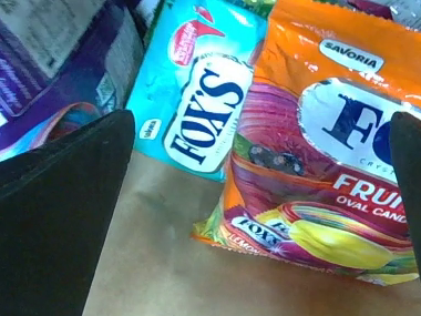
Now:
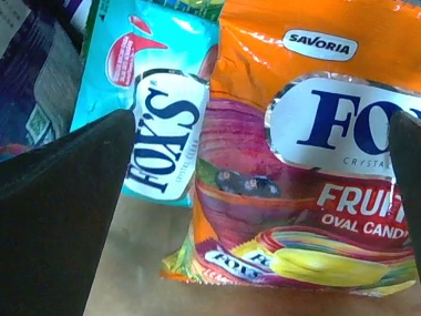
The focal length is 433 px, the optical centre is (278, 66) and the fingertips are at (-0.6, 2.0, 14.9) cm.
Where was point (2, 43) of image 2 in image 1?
[87, 18]
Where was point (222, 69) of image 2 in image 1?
[265, 59]
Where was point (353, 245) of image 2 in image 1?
[363, 223]
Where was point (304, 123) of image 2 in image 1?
[330, 114]
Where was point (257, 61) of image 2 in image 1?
[295, 58]
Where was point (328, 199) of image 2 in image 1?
[343, 184]
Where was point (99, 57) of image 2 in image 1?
[163, 39]
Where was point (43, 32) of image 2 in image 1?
[116, 14]
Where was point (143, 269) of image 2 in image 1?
[175, 230]
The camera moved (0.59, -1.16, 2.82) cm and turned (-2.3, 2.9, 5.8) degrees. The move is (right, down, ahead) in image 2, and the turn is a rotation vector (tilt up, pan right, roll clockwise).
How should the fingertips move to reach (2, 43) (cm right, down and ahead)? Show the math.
Match in image 1: (87, 18)
Lens distortion: small
Corrected for the turn = (87, 18) rotated by (2.3, -2.9, -5.8) degrees = (54, 20)
Disparity in x = 54 − 2 = 52 px
Pixels from centre = 54 − 278 = -224 px
Depth = (focal length × move right − pixels from centre × move ahead) ÷ disparity = (433 × 0.59 − (-224) × 2.82) ÷ 52 = (255.47 − (-631.68)) ÷ 52 = 887.15 ÷ 52 = 17.1 cm
Right of the camera = (x − centre x) × depth ÷ focal length = (2 − 278) × 17.1 ÷ 433 = -10.9 cm
Down from the camera = (y − centre y) × depth ÷ focal length = (43 − 66) × 17.1 ÷ 433 = -0.9 cm
From the fingertips = (right, down, depth) − fingertips = (-10.9, -0.9, 17.1) − (-0.6, 2.0, 14.9) = (-10.3, -2.9, 2.2) cm
Between the fingers? no
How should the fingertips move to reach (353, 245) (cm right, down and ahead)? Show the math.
Match in image 1: (363, 223)
Lens distortion: small
Corrected for the turn = (363, 223) rotated by (2.3, -2.9, -5.8) degrees = (354, 194)
Disparity in y = 194 − 245 = -51 px
Pixels from centre = 194 − 66 = 128 px
Depth = (focal length × move down − pixels from centre × move ahead) ÷ disparity = (433 × (-1.16) − 128 × 2.82) ÷ (-51) = (-502.28 − 360.96) ÷ (-51) = -863.24 ÷ (-51) = 16.9 cm
Right of the camera = (x − centre x) × depth ÷ focal length = (353 − 278) × 16.9 ÷ 433 = 2.9 cm
Down from the camera = (y − centre y) × depth ÷ focal length = (245 − 66) × 16.9 ÷ 433 = 7.0 cm
From the fingertips = (right, down, depth) − fingertips = (2.9, 7.0, 16.9) − (-0.6, 2.0, 14.9) = (3.5, 5.0, 2.0) cm
Between the fingers? no
